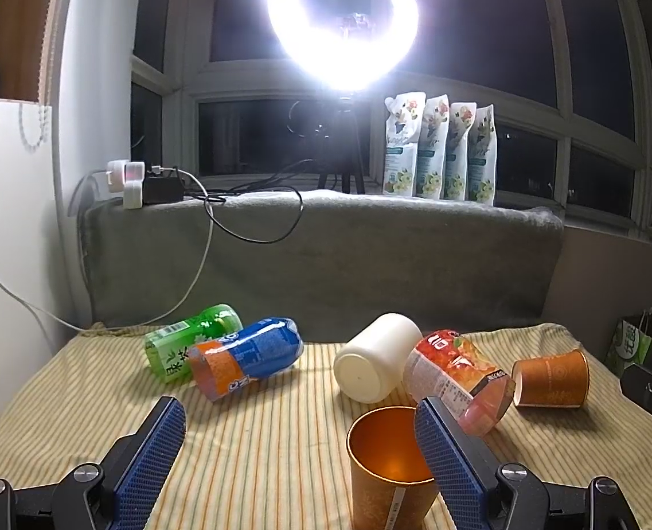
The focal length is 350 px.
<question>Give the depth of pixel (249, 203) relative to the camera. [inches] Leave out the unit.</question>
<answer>19.9</answer>
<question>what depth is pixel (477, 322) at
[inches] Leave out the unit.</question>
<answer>23.1</answer>
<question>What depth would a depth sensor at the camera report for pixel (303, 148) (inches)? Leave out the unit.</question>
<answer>50.7</answer>
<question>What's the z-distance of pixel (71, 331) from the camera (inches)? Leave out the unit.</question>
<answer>19.7</answer>
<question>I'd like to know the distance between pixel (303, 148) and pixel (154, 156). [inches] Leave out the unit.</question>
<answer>21.4</answer>
